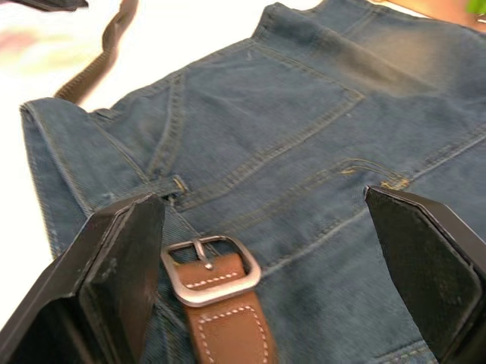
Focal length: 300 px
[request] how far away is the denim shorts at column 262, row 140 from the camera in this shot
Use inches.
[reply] 9.2 inches.
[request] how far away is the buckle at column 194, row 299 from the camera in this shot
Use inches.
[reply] 4.7 inches.
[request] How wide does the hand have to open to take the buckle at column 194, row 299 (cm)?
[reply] 3.9 centimeters.
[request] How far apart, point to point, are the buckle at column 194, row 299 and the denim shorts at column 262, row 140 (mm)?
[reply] 142 millimeters.
